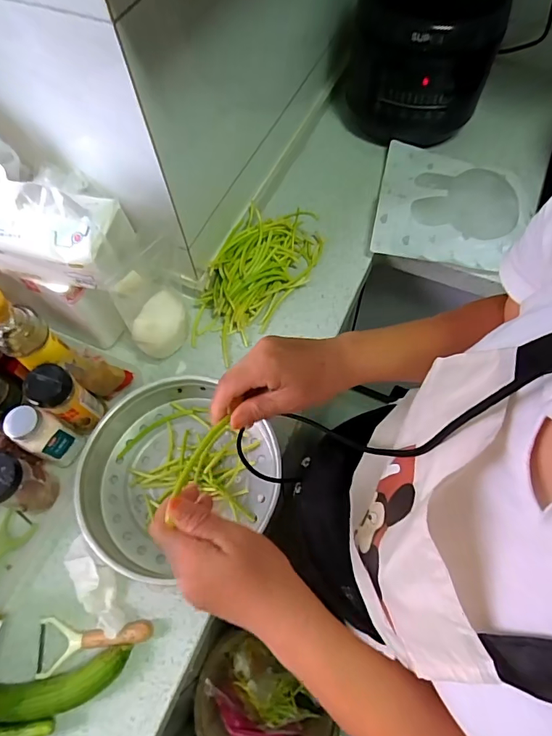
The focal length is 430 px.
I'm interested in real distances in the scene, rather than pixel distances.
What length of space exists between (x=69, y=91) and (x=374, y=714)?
64.4cm

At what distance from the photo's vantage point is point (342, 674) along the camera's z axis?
0.932ft

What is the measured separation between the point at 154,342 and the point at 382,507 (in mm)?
434

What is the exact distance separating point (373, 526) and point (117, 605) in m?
0.375

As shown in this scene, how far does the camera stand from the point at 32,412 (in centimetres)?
54.2

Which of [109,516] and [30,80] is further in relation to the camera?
[109,516]

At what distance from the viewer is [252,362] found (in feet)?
1.171

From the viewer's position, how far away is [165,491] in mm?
603

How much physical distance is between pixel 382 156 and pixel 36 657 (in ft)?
3.294

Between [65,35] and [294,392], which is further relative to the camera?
[65,35]

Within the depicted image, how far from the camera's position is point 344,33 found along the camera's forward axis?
83.5 cm

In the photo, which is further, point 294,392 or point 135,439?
point 135,439

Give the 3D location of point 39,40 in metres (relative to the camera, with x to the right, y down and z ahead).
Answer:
(-0.243, -0.337, 0.437)

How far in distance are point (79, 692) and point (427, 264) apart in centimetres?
77.2

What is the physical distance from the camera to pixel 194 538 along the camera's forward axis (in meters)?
0.304

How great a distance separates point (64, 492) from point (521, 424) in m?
0.578

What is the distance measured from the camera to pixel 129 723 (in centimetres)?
49.5

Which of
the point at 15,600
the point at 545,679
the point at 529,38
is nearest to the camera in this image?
the point at 545,679

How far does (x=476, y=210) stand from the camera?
75.5 centimetres

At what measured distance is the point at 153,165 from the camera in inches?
20.70

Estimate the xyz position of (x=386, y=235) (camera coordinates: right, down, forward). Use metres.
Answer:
(0.196, -0.236, 0.753)

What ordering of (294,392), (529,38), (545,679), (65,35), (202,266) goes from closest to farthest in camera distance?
(545,679)
(294,392)
(65,35)
(202,266)
(529,38)

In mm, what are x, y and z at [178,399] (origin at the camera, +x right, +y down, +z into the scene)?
(-150, 47, 662)
